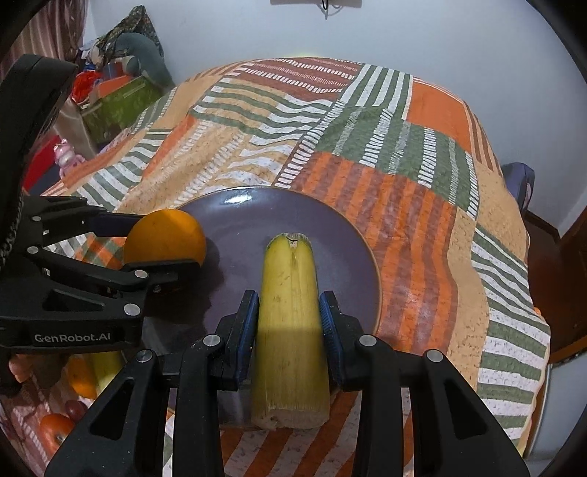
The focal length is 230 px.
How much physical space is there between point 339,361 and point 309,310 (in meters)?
0.032

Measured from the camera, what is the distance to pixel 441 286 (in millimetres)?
139

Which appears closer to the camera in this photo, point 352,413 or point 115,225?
point 352,413

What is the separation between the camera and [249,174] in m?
0.222

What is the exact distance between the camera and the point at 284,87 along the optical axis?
0.295 metres

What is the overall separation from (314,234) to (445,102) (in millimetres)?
379

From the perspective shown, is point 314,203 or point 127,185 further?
point 127,185

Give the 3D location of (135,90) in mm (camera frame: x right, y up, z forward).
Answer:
(-921, 930, 906)

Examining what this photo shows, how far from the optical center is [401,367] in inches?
2.48

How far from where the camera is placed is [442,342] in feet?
0.379

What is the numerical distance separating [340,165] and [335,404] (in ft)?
0.690

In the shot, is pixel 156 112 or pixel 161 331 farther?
pixel 156 112

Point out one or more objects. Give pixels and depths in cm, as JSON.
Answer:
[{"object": "banana", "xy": [290, 312], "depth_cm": 9.7}]

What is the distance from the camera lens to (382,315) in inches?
5.29

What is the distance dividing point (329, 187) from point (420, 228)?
0.097 meters

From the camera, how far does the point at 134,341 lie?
0.248 feet

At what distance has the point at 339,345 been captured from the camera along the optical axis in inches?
3.04

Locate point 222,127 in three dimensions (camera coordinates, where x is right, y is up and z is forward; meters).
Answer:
(-0.087, 0.156, 0.269)
